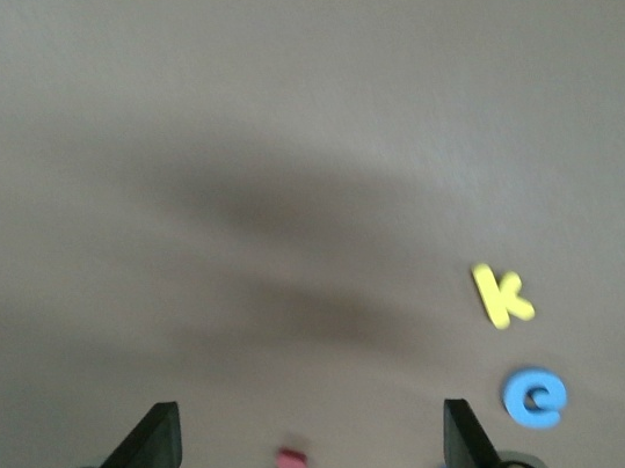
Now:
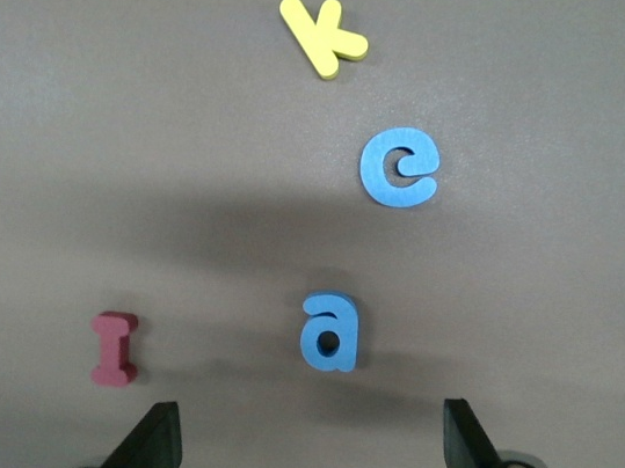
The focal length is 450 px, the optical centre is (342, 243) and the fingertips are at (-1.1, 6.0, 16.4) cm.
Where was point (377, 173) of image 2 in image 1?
[518, 399]
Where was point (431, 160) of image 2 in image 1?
[560, 401]
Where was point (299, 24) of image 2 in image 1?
[488, 289]
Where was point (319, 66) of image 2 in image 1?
[493, 317]
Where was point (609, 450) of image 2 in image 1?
out of view
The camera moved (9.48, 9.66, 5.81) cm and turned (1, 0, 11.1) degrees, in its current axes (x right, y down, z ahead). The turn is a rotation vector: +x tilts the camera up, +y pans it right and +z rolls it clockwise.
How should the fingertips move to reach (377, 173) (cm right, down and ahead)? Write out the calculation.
Match in image 1: (518, 399)
Lens distortion: small
With the camera's turn undone = (518, 399) rotated by (-1, 0, -11.1) degrees = (547, 371)
Shift in y = 371 - 173 = 198 px
Pixels from centre = 371 - 243 = 128 px
Depth = (focal length × move down - pixels from centre × move ahead) / shift = (450 × 9.66 - 128 × 5.81) / 198 = (4347 - 743.68) / 198 = 3603.32 / 198 = 18.2 cm
Right of the camera = (x - centre x) × depth / focal length = (377 - 342) × 18.2 / 450 = 1.4 cm
Down from the camera = (y - centre y) × depth / focal length = (173 - 243) × 18.2 / 450 = -2.8 cm
Offset = (right, down, depth) - fingertips = (1.4, -2.8, 18.2) - (-1.1, 6.0, 16.4) = (2.5, -8.8, 1.8) cm
Between the fingers? no
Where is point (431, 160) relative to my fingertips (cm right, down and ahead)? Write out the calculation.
Match in image 1: (560, 401)
Lens distortion: small
With the camera's turn undone = (560, 401) rotated by (-1, 0, -11.1) degrees = (588, 365)
Shift in y = 365 - 160 = 205 px
Pixels from centre = 365 - 243 = 122 px
Depth = (focal length × move down - pixels from centre × move ahead) / shift = (450 × 9.66 - 122 × 5.81) / 205 = (4347 - 708.82) / 205 = 3638.18 / 205 = 17.7 cm
Right of the camera = (x - centre x) × depth / focal length = (431 - 342) × 17.7 / 450 = 3.5 cm
Down from the camera = (y - centre y) × depth / focal length = (160 - 243) × 17.7 / 450 = -3.3 cm
Offset = (right, down, depth) - fingertips = (3.5, -3.3, 17.7) - (-1.1, 6.0, 16.4) = (4.6, -9.3, 1.3) cm
Between the fingers? no
